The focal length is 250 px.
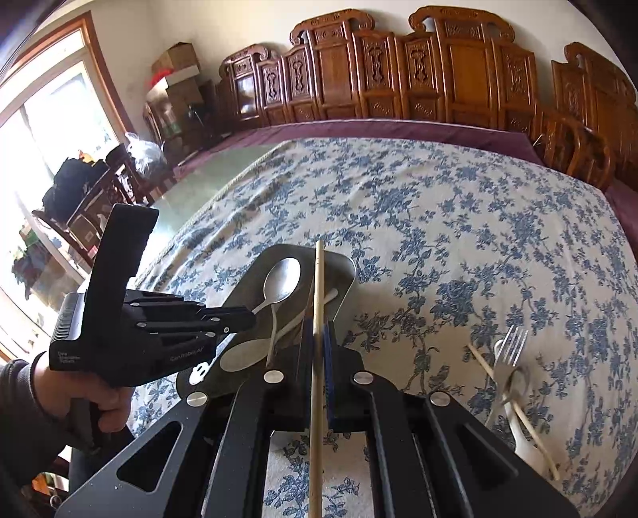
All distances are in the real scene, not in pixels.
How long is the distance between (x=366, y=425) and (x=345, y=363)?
0.027 m

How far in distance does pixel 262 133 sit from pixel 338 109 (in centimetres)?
48.8

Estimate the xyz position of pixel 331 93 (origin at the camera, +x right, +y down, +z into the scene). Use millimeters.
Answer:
(75, -974, 1109)

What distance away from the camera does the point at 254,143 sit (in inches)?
47.29

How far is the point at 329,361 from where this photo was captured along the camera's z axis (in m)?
0.090

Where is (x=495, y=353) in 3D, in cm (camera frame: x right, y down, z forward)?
(17.9, 8.5, 18.9)

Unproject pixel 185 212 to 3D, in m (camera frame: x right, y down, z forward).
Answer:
(-0.348, -0.150, 0.569)

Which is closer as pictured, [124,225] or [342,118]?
[124,225]

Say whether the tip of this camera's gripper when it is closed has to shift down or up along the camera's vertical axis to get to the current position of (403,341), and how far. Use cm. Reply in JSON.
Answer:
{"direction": "down", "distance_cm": 3.7}

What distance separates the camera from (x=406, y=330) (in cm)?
23.7

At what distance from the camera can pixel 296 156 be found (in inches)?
23.43

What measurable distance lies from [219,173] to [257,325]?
1.967 feet

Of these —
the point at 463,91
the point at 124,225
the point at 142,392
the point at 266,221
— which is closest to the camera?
the point at 124,225

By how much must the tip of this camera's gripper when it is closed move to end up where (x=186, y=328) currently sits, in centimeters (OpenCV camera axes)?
(-9.4, 0.6, 2.4)

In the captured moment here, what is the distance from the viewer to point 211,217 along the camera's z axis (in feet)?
1.637

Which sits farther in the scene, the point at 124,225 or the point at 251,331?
the point at 251,331

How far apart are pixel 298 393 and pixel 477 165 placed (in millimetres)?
547

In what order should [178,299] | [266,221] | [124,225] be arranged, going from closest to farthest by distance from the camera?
[124,225] < [178,299] < [266,221]

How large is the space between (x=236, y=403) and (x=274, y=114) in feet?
5.566

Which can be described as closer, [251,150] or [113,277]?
[113,277]

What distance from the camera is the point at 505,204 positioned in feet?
1.039

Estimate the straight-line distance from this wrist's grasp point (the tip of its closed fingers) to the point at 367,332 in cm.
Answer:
13.2

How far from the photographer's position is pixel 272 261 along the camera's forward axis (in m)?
0.296

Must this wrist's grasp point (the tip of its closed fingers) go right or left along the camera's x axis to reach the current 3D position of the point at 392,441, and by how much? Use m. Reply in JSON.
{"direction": "right", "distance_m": 0.018}

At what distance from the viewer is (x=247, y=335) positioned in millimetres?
276

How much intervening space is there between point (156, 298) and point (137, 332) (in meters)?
0.075

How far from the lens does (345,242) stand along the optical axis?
343mm
